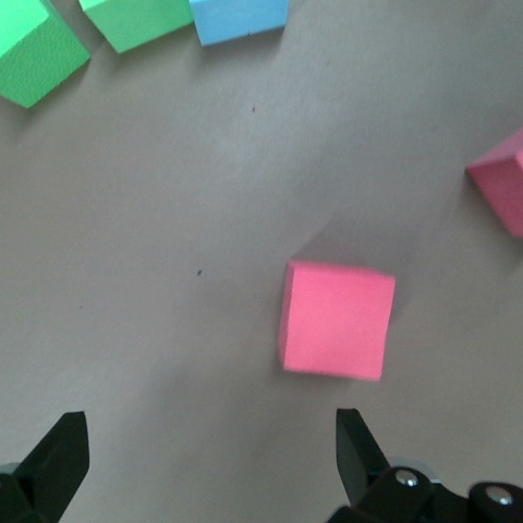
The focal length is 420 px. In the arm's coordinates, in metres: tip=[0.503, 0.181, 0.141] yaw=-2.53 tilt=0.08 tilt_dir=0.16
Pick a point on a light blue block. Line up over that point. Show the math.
Light blue block: at (221, 21)
Spot straight below the gripper: (238, 328)
Offset right in the picture: about -0.006 m
Offset up in the picture: about 0.202 m
Picture right, in the arm's axes = (cos(yaw), sin(yaw)) = (cos(-2.53), sin(-2.53)) = (-0.819, -0.574)
Picture up, in the arm's axes = (-sin(yaw), cos(yaw)) = (0.574, -0.819)
Move = offset right * picture right + offset up * picture up = -0.006 * (-0.819, -0.574) + 0.202 * (0.574, -0.819) = (0.121, -0.162) m
Goal = tip + move = (0.503, 0.181) + (0.121, -0.162) = (0.624, 0.019) m
Length of the move = sqrt(0.121^2 + (-0.162)^2) = 0.202 m
Lined up already (within 0.02 m)? 0.202 >= 0.02, so no
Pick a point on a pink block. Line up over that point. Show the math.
Pink block: at (338, 305)
Spot straight below the gripper: (238, 328)
Offset right in the picture: about 0.063 m
Offset up in the picture: about 0.028 m
Picture right, in the arm's axes = (cos(yaw), sin(yaw)) = (cos(-2.53), sin(-2.53)) = (-0.819, -0.574)
Picture up, in the arm's axes = (-sin(yaw), cos(yaw)) = (0.574, -0.819)
Move = offset right * picture right + offset up * picture up = 0.063 * (-0.819, -0.574) + 0.028 * (0.574, -0.819) = (-0.036, -0.059) m
Goal = tip + move = (0.503, 0.181) + (-0.036, -0.059) = (0.467, 0.122) m
Length of the move = sqrt((-0.036)^2 + (-0.059)^2) = 0.069 m
Lined up already (within 0.02 m)? 0.069 >= 0.02, so no
